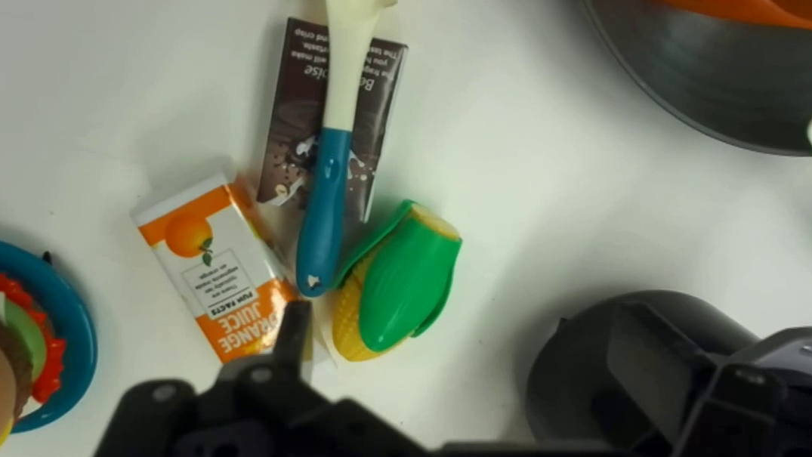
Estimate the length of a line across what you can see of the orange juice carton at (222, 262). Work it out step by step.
Real size ≈ 3.8 cm
Edges: (178, 291), (262, 238)
Size in the image = √((262 − 178)² + (291 − 238)²) = 99 px
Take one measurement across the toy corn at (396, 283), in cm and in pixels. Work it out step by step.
Real size ≈ 7.2 cm
Edges: (345, 359), (441, 218)
Size in the image = √((441 − 345)² + (359 − 218)²) = 171 px
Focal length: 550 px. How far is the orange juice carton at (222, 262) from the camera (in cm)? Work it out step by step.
Depth = focal length × real size / size in the image = 550 × 3.8 / 99 = 21.1 cm
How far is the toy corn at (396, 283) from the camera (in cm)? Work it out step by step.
Depth = focal length × real size / size in the image = 550 × 7.2 / 171 = 23.2 cm
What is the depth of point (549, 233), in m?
0.271
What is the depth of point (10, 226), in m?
0.241
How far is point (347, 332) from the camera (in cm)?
22.9
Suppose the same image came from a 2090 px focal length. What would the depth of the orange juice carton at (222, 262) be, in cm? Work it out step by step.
Depth = focal length × real size / size in the image = 2090 × 3.8 / 99 = 80.2 cm
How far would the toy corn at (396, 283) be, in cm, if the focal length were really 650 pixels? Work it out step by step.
Depth = focal length × real size / size in the image = 650 × 7.2 / 171 = 27.4 cm
